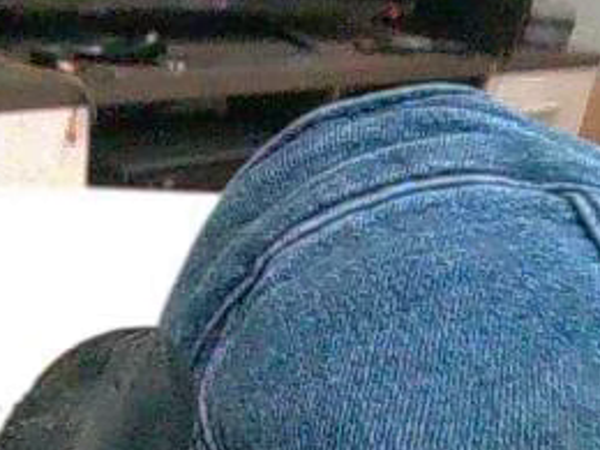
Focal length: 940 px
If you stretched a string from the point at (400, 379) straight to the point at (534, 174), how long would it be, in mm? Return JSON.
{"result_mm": 54}
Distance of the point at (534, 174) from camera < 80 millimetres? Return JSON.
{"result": false}
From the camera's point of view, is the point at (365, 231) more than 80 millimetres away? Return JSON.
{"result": true}
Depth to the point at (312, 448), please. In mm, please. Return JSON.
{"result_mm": 99}
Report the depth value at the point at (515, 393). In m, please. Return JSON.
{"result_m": 0.100}
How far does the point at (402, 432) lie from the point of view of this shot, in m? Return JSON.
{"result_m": 0.096}
